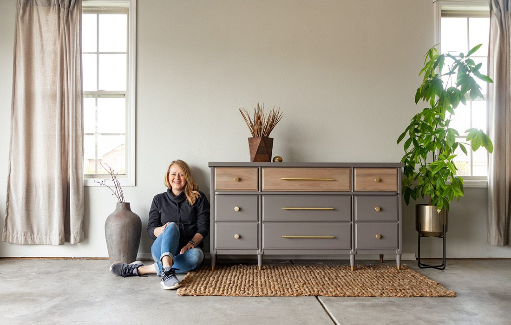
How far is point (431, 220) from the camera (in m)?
3.24
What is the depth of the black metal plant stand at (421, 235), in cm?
329.1
